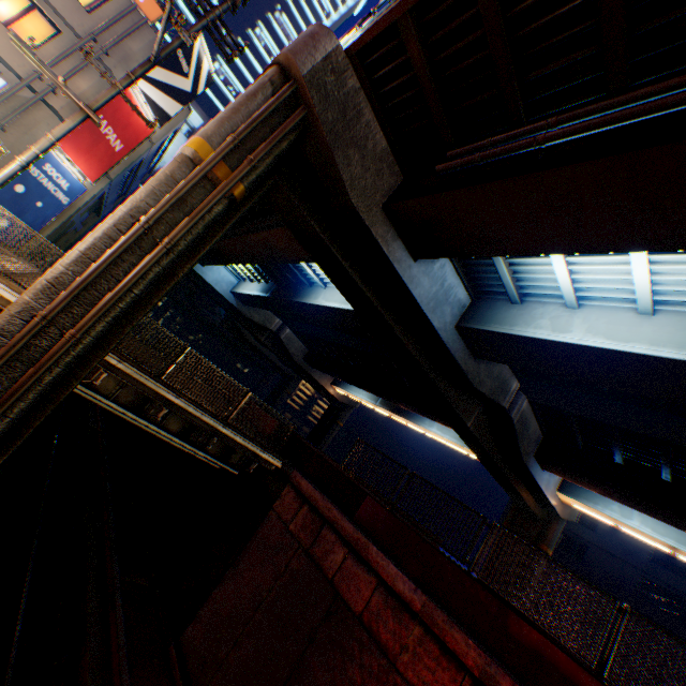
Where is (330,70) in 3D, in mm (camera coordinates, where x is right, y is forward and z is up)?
(-300, 8344, 6636)

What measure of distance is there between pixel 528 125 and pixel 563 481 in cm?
2250

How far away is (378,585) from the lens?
325 inches

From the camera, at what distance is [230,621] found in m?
10.0

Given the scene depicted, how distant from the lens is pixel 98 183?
1739 cm

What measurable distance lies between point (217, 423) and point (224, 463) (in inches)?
136

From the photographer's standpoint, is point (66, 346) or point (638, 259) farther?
point (638, 259)

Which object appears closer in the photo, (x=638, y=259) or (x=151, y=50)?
(x=638, y=259)

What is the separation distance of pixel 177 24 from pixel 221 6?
3056mm

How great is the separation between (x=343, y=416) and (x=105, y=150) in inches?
1441

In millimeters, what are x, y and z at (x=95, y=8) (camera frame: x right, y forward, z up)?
(-10771, 14953, 14603)

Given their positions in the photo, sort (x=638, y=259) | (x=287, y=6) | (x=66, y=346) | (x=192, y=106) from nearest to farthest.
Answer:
(x=66, y=346), (x=638, y=259), (x=192, y=106), (x=287, y=6)

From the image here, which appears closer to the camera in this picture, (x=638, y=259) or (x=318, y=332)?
(x=638, y=259)

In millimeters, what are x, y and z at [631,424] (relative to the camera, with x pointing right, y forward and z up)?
(12087, 14352, -3431)

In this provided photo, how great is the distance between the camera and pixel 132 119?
667 inches

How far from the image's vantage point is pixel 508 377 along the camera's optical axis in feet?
52.5

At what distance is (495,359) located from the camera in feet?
43.3

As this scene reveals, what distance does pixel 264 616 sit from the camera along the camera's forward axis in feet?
31.2

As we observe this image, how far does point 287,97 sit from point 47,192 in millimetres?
14375

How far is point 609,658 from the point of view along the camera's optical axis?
568 cm

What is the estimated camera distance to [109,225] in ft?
22.6

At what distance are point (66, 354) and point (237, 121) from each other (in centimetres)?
617

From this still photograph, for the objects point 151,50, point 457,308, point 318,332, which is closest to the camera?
point 457,308
